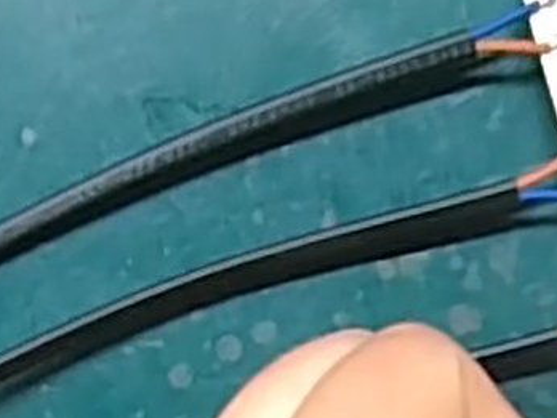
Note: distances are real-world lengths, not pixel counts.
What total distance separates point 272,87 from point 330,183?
2.0cm

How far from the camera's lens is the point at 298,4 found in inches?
8.69

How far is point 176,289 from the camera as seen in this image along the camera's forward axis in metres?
0.220

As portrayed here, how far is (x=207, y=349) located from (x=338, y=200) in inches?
1.38

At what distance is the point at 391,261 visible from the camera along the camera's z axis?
21.9 centimetres

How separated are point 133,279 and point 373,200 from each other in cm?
4.5

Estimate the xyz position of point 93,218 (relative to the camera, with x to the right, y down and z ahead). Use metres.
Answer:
(-0.033, 0.002, 0.219)

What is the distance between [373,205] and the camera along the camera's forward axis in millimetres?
220

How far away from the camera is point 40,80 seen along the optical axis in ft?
0.724

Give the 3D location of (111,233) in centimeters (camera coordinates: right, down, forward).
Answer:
(-3.0, 0.4, 22.1)

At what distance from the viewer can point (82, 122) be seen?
22.1cm

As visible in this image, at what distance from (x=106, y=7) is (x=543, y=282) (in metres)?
0.091

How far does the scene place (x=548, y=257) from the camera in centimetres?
22.0

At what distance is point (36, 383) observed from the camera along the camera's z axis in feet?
0.722

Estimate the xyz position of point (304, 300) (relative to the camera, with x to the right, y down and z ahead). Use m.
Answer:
(0.005, 0.016, 0.219)

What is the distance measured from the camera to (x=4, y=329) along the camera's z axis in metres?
0.220

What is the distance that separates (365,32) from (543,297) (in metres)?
0.056

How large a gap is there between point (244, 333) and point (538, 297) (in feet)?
0.170
